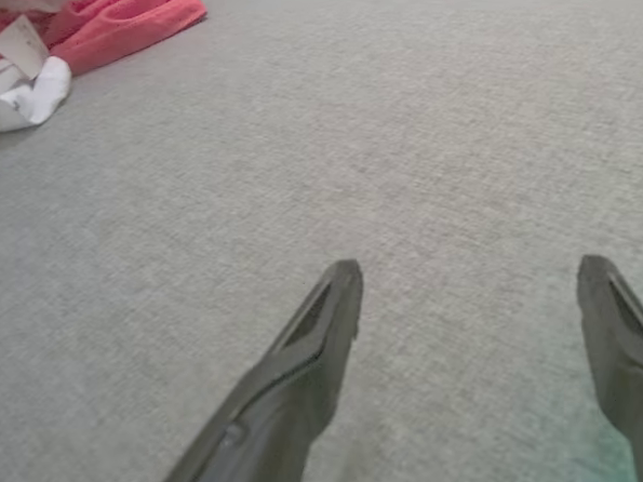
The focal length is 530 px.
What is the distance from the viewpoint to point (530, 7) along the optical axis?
25.4 cm

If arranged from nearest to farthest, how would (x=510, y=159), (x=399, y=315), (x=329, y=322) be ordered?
(x=329, y=322)
(x=399, y=315)
(x=510, y=159)

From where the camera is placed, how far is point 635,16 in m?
0.211

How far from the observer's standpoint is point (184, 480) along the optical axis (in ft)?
0.233

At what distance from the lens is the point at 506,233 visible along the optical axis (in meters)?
0.133

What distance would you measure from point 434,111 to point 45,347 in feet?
0.459

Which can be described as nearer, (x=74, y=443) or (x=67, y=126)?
(x=74, y=443)

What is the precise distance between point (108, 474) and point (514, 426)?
89 millimetres

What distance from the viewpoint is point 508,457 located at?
94 mm

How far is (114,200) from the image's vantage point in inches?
8.58

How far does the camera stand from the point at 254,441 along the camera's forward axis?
2.99 inches

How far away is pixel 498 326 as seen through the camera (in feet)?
0.375

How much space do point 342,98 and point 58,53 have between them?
0.671 ft

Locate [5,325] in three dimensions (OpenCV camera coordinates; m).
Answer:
(-0.092, 0.025, 0.186)

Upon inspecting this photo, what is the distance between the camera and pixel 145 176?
22.4 centimetres

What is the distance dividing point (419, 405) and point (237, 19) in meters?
0.311

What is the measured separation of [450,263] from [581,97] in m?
0.087

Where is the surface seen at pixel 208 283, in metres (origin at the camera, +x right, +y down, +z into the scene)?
(-0.030, 0.012, 0.163)

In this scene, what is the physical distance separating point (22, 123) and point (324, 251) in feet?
0.701

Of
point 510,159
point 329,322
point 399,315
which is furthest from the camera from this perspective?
point 510,159

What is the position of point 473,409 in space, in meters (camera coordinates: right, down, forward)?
(0.030, 0.034, 0.104)

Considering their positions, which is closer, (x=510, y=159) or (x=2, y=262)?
(x=510, y=159)

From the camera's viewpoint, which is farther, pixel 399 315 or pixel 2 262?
pixel 2 262
